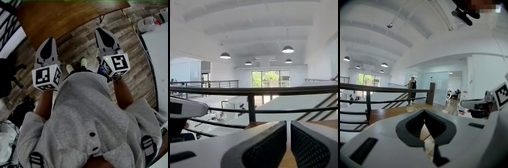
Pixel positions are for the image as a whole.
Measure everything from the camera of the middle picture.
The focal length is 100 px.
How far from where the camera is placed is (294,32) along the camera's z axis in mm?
4566

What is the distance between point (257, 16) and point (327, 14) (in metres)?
2.82

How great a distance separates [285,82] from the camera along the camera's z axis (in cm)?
582.3

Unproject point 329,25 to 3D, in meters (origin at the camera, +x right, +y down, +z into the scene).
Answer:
(1.962, -1.594, 2.001)

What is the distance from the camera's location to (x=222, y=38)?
5941 mm

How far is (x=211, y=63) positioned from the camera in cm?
627.3

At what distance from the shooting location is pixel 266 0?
9.451 feet

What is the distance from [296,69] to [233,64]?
3997 millimetres

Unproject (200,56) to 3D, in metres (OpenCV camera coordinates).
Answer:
(-3.074, -1.422, 5.756)

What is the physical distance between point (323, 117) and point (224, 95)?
2.30 m

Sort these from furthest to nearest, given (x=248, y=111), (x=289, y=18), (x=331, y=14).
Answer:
1. (x=289, y=18)
2. (x=331, y=14)
3. (x=248, y=111)

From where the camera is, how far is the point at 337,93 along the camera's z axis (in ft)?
6.31

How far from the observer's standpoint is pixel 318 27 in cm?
293.1

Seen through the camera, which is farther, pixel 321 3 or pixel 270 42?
pixel 270 42

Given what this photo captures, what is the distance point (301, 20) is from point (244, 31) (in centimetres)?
286.9

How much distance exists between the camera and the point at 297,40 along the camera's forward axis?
5164 mm

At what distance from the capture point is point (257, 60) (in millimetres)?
6319

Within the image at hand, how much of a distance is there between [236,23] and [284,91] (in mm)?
4738

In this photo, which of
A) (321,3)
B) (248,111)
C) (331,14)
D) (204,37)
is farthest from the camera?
(204,37)

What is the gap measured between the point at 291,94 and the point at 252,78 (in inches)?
220.49

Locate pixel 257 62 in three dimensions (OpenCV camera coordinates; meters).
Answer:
(0.203, -1.316, 6.334)

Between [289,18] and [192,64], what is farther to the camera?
[192,64]
